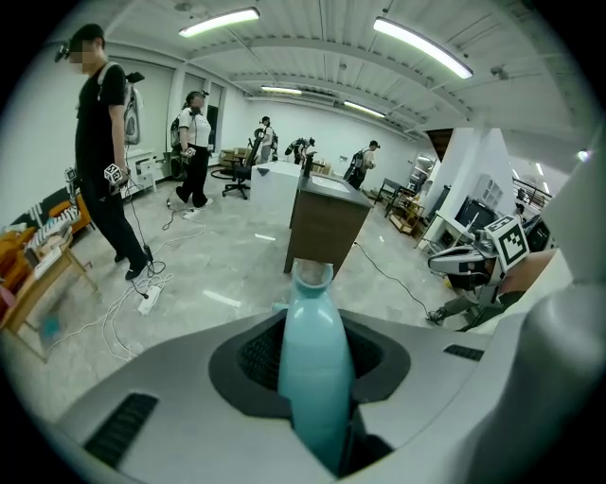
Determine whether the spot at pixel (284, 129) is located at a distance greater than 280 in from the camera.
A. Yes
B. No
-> B
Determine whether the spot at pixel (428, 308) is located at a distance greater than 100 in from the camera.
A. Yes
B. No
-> B
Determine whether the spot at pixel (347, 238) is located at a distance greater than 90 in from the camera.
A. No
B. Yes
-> A
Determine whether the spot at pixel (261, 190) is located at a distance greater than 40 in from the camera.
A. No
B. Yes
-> B
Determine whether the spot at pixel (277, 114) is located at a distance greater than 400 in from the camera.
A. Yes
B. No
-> B
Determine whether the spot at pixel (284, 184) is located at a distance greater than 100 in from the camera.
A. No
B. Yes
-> A
